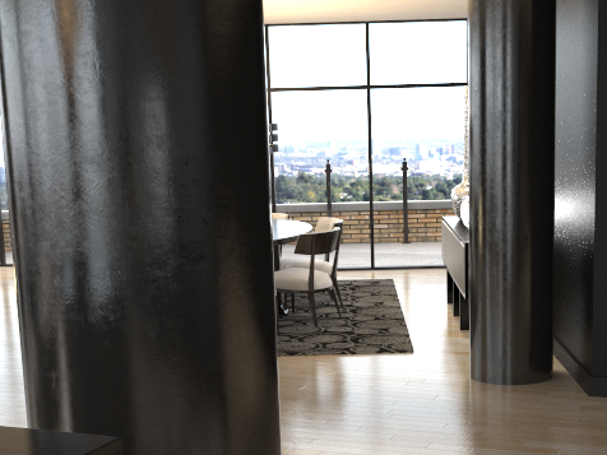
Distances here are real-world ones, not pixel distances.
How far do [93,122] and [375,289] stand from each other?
7861 millimetres

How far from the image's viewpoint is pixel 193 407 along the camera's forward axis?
3.71 m

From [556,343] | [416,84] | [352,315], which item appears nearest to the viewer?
[556,343]

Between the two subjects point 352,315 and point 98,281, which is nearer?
point 98,281

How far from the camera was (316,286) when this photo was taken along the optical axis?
370 inches

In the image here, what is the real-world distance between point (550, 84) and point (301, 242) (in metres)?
2.86

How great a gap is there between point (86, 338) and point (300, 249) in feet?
18.6

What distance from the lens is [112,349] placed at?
11.9 feet

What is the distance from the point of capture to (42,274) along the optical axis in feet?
11.9

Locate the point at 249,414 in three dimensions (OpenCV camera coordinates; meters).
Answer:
(-0.19, 0.64, 3.84)

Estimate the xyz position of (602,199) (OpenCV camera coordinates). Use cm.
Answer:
(178, -17, 669)

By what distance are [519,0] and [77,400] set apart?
4321mm

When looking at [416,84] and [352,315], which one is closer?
[352,315]

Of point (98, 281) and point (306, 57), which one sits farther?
point (306, 57)

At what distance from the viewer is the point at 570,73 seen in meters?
7.44

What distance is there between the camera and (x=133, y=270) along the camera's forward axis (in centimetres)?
361

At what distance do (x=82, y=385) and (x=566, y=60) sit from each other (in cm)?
490

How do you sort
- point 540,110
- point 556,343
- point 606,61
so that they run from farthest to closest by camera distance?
1. point 556,343
2. point 540,110
3. point 606,61

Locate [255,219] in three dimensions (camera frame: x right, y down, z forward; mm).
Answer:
(-160, -23, 3835)

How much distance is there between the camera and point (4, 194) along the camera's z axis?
14211 millimetres

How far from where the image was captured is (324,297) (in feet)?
35.7

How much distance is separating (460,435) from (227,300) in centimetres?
272

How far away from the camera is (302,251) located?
9271 mm
